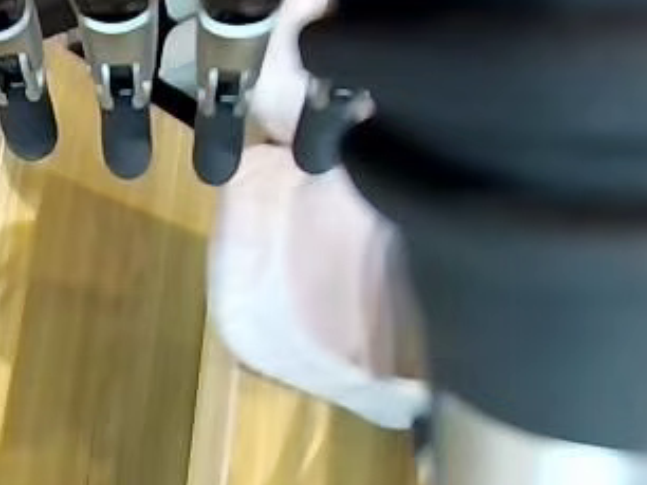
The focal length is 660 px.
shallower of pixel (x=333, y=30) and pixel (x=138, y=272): Pixel (x=333, y=30).
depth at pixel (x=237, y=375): 26.2 centimetres.
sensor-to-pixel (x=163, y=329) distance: 47.4 centimetres.
